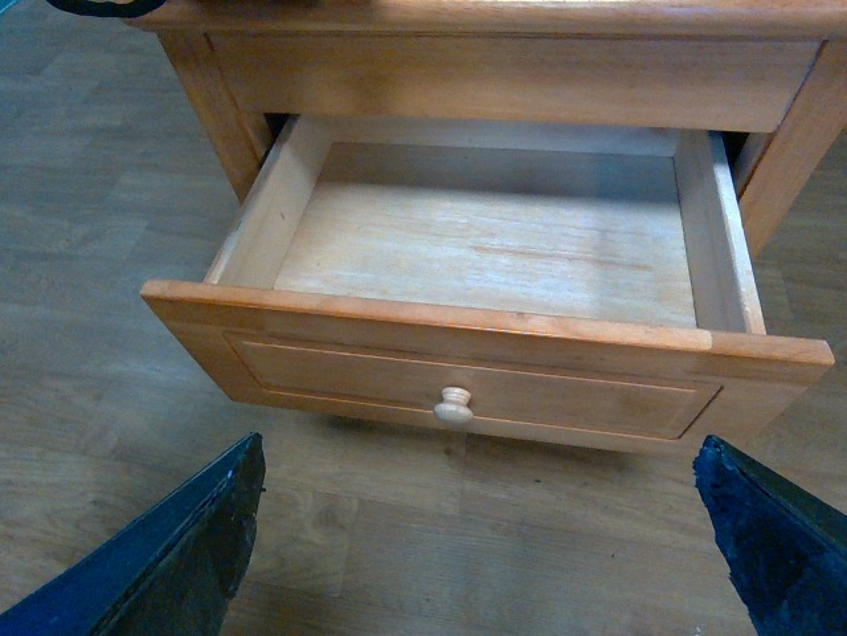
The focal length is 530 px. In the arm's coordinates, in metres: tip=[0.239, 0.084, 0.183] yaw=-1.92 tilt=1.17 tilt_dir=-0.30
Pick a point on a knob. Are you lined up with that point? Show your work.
Knob: pixel (454, 411)
Going straight down, the gripper lands: below the image
Gap right in the image: about -0.009 m
Gap up in the image: about 0.109 m
Image right, in the arm's axes = (cos(yaw), sin(yaw)) = (cos(-1.92), sin(-1.92)) = (-0.342, -0.940)
Image up, in the arm's axes = (-sin(yaw), cos(yaw)) = (0.940, -0.342)
Move = gap right * image right + gap up * image up = -0.009 * (-0.342, -0.940) + 0.109 * (0.940, -0.342) = (0.106, -0.029) m
New position = tip + move = (0.239, 0.084) + (0.106, -0.029) = (0.345, 0.055) m
Length of the move = sqrt(0.106^2 + (-0.029)^2) = 0.110 m
Lined up (within 0.02 m)? 0.110 >= 0.02, so no
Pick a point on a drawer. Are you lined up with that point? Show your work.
Drawer: pixel (551, 270)
Going straight down, the gripper lands: below the image
Gap right in the image: about 0.071 m
Gap up in the image: about 0.246 m
Image right, in the arm's axes = (cos(yaw), sin(yaw)) = (cos(-1.92), sin(-1.92)) = (-0.342, -0.940)
Image up, in the arm's axes = (-sin(yaw), cos(yaw)) = (0.940, -0.342)
Move = gap right * image right + gap up * image up = 0.071 * (-0.342, -0.940) + 0.246 * (0.940, -0.342) = (0.207, -0.151) m
New position = tip + move = (0.239, 0.084) + (0.207, -0.151) = (0.446, -0.067) m
Length of the move = sqrt(0.207^2 + (-0.151)^2) = 0.256 m
Lined up (within 0.02 m)? 0.256 >= 0.02, so no
